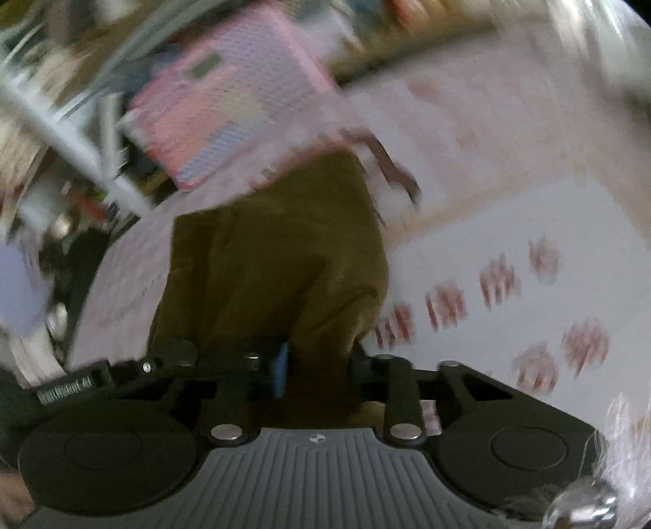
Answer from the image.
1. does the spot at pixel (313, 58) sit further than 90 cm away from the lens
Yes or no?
No
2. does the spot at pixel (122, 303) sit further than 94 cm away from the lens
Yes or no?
No
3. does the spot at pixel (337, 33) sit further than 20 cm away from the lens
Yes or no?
Yes
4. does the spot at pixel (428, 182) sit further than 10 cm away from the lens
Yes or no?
Yes
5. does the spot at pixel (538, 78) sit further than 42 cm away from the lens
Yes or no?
No
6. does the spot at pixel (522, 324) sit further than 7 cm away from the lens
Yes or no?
Yes
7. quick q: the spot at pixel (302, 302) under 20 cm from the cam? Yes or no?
Yes
